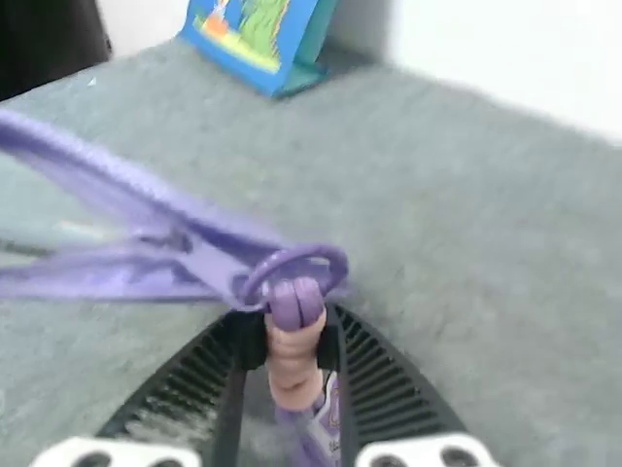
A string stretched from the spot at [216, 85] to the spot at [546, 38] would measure 33.3 cm.
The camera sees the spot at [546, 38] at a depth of 38.5 cm.
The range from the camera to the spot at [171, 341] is 26.2 cm.
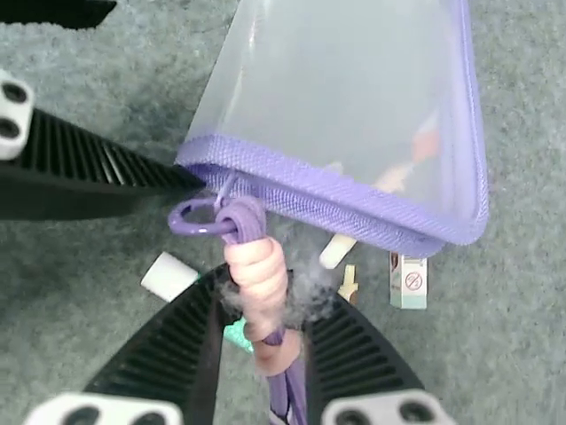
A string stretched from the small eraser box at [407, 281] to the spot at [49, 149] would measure 18.7 cm.
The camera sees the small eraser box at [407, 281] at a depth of 22.7 cm.
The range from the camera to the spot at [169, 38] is 22.8 cm.
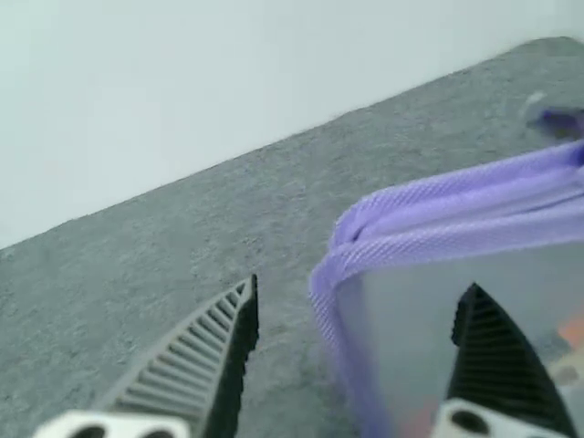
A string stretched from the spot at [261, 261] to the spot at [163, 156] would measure 22.3 cm.
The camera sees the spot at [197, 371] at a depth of 8.6 cm.
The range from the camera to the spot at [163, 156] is 54.7 cm.
